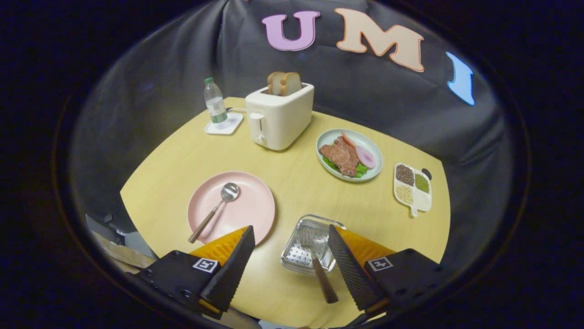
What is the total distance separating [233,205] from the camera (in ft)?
1.036

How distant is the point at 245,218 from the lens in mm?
299

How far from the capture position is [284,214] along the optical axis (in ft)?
1.039

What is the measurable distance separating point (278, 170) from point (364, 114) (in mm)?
471

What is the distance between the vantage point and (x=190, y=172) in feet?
1.226

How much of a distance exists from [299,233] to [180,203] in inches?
12.84

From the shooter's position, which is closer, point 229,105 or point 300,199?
point 300,199

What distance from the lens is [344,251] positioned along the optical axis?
0.306 ft

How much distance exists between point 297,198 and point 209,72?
93.5 cm

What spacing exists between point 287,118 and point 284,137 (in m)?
0.061

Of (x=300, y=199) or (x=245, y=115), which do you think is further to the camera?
(x=245, y=115)

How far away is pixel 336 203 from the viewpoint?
33.5 centimetres

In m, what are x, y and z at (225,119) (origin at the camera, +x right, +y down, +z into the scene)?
(-0.257, -0.214, 0.477)

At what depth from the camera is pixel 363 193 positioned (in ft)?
1.141

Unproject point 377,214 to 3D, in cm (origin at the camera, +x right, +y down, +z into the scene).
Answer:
(19.9, 12.2, 31.1)

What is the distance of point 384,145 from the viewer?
465mm

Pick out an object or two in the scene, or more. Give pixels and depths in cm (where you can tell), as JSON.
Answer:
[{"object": "wire holder", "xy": [310, 244]}, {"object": "pink plate", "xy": [248, 205], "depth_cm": 31.7}, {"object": "bench", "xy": [292, 183], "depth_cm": 36.7}]

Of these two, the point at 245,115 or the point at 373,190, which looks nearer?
the point at 373,190
